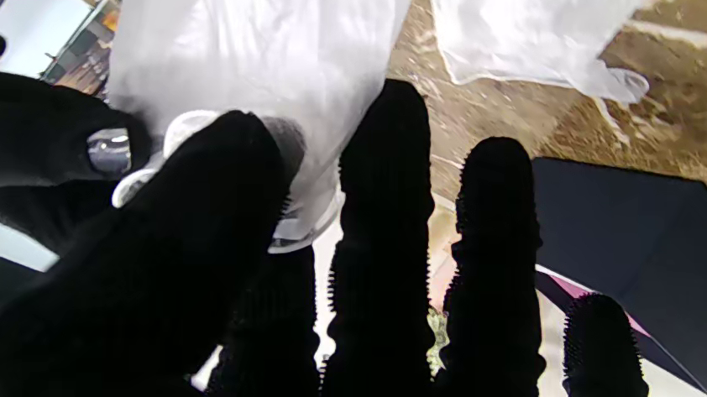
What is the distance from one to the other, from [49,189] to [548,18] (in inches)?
8.25

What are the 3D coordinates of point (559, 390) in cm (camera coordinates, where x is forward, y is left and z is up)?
(56.8, -26.1, -24.4)

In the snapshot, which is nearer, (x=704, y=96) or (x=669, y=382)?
(x=704, y=96)

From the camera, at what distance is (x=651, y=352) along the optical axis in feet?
1.05

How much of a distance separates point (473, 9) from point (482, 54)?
28mm

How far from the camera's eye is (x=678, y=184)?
0.24 m

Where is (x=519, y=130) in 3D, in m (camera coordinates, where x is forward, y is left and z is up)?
(0.323, -0.115, 0.047)

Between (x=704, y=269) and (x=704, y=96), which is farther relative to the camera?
(x=704, y=269)

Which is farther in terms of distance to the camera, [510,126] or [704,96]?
[510,126]

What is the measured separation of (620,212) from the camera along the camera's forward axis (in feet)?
0.83

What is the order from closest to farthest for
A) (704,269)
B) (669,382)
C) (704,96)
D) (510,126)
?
(704,96)
(704,269)
(510,126)
(669,382)

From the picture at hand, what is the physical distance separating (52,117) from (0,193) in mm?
49

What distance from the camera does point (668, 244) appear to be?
228 mm

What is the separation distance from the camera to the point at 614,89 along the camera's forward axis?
20.4 cm

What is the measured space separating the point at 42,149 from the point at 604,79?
0.22m

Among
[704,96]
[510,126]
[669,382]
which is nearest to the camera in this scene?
[704,96]

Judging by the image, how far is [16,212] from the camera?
6.78 inches

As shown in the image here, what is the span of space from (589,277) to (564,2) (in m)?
0.14

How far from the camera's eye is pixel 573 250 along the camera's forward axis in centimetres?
25.8

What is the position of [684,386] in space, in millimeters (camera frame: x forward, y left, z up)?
(492, -364, -207)

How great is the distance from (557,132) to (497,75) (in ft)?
0.20

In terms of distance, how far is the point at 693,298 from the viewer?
0.790 ft

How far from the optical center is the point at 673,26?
0.17 meters
